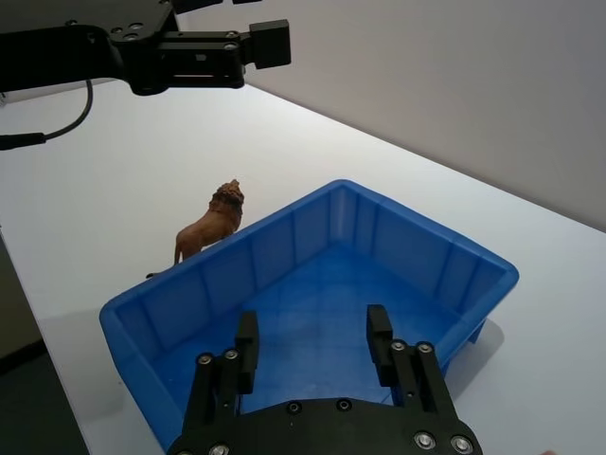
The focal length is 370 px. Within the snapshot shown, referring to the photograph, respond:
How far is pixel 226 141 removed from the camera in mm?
581

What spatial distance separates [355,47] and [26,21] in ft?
1.541

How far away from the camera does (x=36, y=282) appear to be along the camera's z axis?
0.368m

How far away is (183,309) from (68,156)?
1.371 ft

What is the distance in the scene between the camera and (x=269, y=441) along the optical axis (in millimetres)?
101

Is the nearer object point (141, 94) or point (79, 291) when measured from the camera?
point (141, 94)

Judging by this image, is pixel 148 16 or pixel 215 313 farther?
pixel 215 313

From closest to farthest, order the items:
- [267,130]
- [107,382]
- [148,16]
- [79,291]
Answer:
[148,16] < [107,382] < [79,291] < [267,130]

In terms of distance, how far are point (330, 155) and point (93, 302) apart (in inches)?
13.92

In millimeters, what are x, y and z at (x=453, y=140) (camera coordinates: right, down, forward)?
(204, -117, 498)

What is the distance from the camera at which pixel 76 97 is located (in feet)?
2.417

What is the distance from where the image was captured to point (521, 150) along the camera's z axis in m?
0.438

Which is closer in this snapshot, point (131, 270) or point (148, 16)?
point (148, 16)

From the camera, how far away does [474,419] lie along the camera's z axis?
0.254m

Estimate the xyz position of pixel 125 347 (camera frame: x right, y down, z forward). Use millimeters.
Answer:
(-105, 72, 222)

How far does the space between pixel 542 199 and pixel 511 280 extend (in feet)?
0.801

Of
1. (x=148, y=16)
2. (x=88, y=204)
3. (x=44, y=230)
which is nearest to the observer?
(x=148, y=16)

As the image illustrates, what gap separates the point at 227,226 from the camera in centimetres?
35.8

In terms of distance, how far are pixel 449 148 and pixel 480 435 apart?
368 millimetres

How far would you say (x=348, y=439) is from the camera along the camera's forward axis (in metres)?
0.100

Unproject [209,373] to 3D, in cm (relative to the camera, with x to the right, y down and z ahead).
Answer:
(-3.4, 5.4, 13.9)

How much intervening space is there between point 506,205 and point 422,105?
174 mm

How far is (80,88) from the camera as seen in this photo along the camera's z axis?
2.508 ft
